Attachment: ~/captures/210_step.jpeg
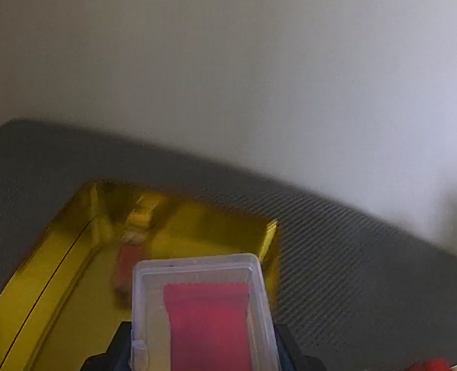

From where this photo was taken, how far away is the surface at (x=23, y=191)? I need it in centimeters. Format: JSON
{"result_cm": 33.9}
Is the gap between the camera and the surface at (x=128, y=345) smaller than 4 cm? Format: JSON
{"result": false}
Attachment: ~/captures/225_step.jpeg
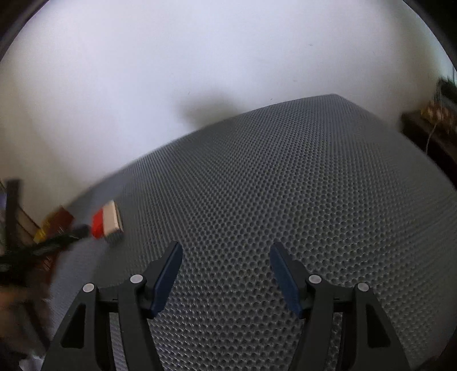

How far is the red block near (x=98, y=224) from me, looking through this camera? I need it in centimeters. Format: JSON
{"result_cm": 25.7}
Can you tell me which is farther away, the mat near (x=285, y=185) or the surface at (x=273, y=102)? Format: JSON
{"result": "surface at (x=273, y=102)"}
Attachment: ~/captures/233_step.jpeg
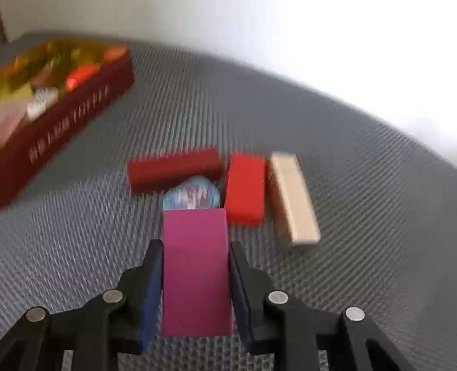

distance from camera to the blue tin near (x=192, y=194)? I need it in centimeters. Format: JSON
{"result_cm": 20.6}
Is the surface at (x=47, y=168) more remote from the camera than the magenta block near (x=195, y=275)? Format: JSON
{"result": true}
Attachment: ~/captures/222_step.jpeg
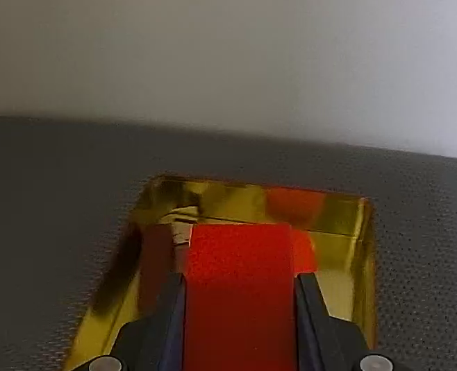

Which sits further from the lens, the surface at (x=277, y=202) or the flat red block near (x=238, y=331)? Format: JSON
{"result": "surface at (x=277, y=202)"}
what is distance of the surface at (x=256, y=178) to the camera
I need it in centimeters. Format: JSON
{"result_cm": 43.3}
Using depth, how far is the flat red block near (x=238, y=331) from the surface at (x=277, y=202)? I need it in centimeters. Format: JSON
{"result_cm": 25.2}
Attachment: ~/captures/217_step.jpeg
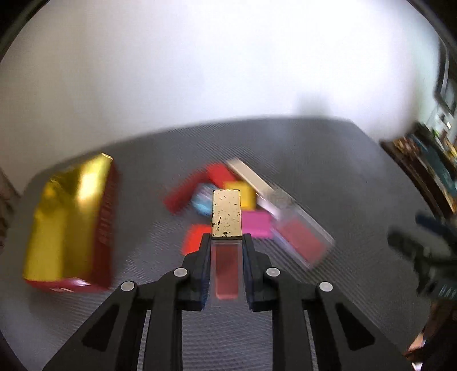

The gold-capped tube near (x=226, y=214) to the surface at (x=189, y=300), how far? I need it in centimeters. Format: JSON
{"result_cm": 6.3}
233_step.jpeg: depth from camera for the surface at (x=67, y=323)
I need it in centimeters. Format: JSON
{"result_cm": 6.1}
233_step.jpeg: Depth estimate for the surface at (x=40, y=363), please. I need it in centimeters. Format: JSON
{"result_cm": 4.1}
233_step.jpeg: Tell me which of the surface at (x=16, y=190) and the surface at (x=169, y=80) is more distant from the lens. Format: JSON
{"result": "surface at (x=169, y=80)"}
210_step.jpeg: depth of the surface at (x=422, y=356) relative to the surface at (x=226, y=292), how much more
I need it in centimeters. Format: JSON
{"result_cm": 15.5}
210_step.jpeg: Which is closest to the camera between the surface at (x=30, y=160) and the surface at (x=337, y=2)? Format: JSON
{"result": "surface at (x=337, y=2)"}
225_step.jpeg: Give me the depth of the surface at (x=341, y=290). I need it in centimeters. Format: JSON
{"result_cm": 6.2}
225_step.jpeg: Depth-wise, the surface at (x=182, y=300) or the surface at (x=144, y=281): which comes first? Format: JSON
{"result": "surface at (x=144, y=281)"}
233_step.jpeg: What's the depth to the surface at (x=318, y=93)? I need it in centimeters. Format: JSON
{"result_cm": 36.1}
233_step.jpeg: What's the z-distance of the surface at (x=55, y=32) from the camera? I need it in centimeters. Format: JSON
{"result_cm": 43.7}
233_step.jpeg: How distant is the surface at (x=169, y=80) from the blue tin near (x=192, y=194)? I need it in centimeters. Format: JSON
{"result_cm": 20.4}
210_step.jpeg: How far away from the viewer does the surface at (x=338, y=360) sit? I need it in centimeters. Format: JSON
{"result_cm": 25.1}
